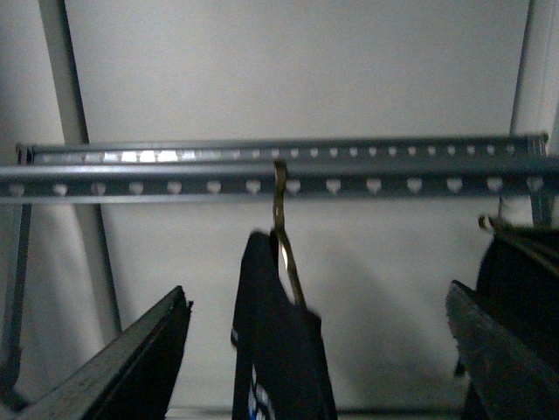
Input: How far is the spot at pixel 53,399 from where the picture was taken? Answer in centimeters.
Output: about 6.2cm
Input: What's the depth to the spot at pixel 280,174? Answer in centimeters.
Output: about 45.2cm
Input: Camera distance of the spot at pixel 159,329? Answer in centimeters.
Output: about 8.0cm
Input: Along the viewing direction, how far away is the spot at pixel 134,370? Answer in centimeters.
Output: about 7.0cm
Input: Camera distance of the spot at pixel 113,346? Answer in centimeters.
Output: about 7.4cm
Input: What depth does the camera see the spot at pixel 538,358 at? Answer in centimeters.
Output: about 6.8cm
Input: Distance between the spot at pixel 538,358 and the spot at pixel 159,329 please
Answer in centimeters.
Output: about 8.0cm
